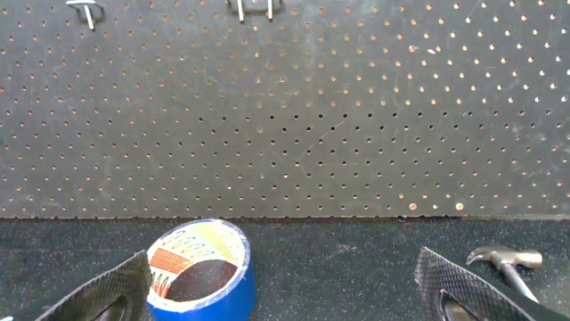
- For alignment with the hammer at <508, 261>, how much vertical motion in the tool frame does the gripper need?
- Down 12.6 cm.
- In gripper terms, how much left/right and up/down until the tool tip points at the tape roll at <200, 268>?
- Left 8.2 cm, down 14.7 cm.
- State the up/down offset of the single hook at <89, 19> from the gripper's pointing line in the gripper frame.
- Up 6.4 cm.
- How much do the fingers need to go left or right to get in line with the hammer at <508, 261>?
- Right 19.8 cm.
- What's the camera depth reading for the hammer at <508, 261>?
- About 25.9 cm.
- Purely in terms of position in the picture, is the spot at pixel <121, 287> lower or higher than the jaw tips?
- Lower.
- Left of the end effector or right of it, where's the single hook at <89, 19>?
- Left.
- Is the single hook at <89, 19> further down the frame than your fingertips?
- No.
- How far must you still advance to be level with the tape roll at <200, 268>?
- About 12.2 cm.
